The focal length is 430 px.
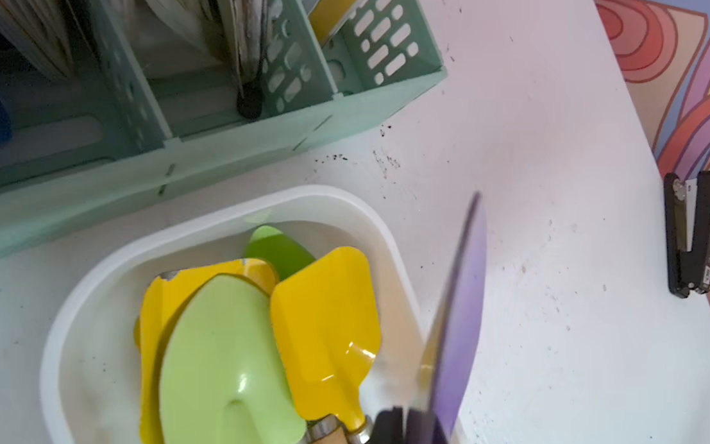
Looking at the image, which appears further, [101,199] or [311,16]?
[311,16]

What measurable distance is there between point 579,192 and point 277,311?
0.37 meters

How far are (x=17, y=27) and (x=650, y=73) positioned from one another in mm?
689

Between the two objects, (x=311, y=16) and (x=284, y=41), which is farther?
(x=311, y=16)

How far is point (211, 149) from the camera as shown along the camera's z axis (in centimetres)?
19.7

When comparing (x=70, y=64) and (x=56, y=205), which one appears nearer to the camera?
(x=56, y=205)

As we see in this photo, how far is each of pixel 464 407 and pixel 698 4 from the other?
55.4cm

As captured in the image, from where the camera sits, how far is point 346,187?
316 millimetres

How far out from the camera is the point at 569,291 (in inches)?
16.34

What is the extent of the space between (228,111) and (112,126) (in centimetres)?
6.4

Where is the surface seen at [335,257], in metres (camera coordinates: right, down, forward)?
(-0.010, 0.018, 0.255)

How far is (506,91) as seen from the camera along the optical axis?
41.9 centimetres

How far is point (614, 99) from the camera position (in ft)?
1.69

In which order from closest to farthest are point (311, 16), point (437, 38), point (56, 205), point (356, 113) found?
point (56, 205) < point (356, 113) < point (311, 16) < point (437, 38)

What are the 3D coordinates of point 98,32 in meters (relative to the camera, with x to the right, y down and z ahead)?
(-0.117, -0.083, 0.209)

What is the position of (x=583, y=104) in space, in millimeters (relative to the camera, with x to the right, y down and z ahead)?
(274, -133, 481)

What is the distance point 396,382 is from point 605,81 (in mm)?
458

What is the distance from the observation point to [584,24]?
513mm

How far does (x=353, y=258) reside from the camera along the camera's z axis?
0.851 feet

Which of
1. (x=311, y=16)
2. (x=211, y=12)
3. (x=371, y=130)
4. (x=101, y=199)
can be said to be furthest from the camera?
(x=371, y=130)

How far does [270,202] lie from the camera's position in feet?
0.72

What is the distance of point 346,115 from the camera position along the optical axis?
0.813 feet

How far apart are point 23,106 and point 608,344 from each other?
505mm
